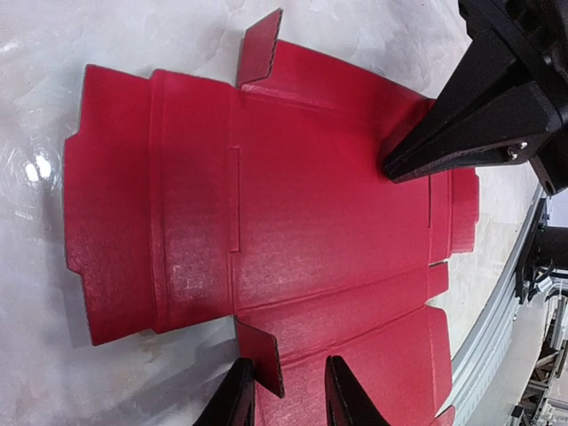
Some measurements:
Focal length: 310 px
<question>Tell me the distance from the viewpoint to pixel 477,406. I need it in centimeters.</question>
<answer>approx. 28.5 centimeters</answer>
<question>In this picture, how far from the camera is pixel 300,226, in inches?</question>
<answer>approx. 4.6 inches</answer>
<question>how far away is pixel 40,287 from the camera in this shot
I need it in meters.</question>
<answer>approx. 0.071 meters</answer>
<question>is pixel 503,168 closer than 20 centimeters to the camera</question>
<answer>no</answer>
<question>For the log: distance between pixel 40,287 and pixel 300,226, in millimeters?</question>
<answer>approx. 91 millimeters</answer>
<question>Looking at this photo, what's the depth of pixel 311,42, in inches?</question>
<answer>approx. 4.8 inches</answer>
